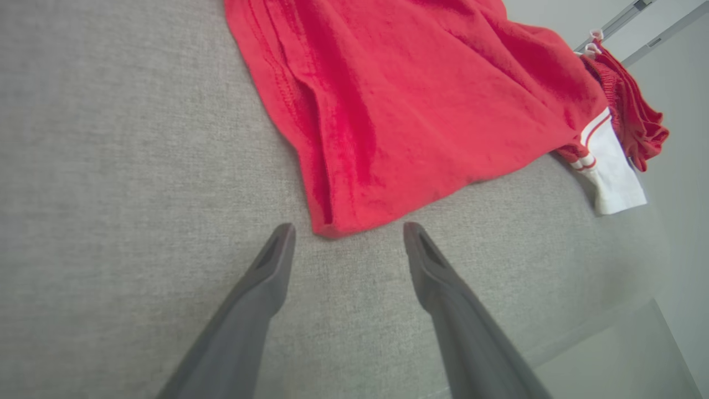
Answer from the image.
how far away is the surface at column 301, row 154 from the camera in this shot Answer: 0.132 metres.
Estimate the real-world distance between the surface at column 599, row 245 and the surface at column 301, row 154. Answer: 0.293 metres.
I want to know how far the surface at column 144, row 380 is from the camera. Answer: 0.087 metres.
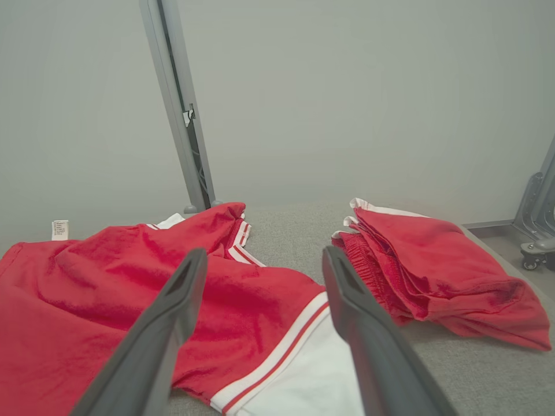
how far away is the garment at column 122, row 289 from the camera in this shot Answer: 0.259 metres.
Estimate the real-world distance between the garment at column 122, row 289 and the surface at column 32, row 144. Answer: 0.658 metres.
I want to know how far the surface at column 199, row 230 is from the camera. Answer: 0.344 metres.
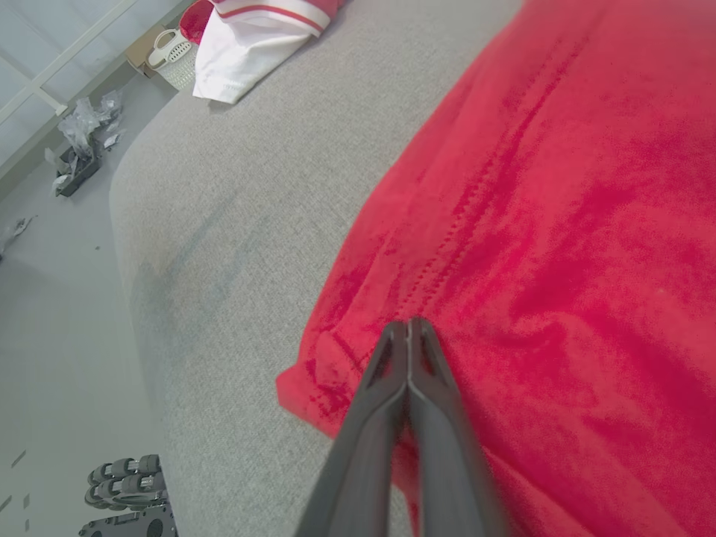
how far away is the surface at column 34, row 212 from the camera in this shot Answer: 1.520 metres.
Estimate the real-world distance between the surface at column 54, row 253 and the surface at column 243, row 57. Answer: 1.263 metres.
I want to know how far the surface at column 214, row 224 is from the camera. Answer: 0.245 metres.
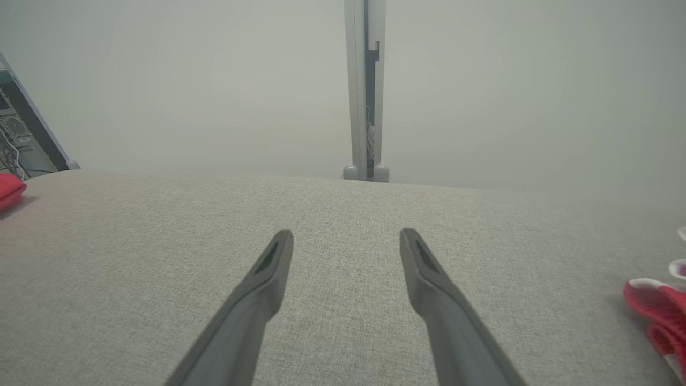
how far away is the surface at column 319, row 358 from the camera in this shot Answer: 0.155 metres.
Estimate the real-world distance between the upright post at column 358, row 108 and the surface at column 74, row 311. Answer: 0.553 metres.
I want to know how far the upright post at column 358, row 108 is from the camera. Answer: 0.585 metres.
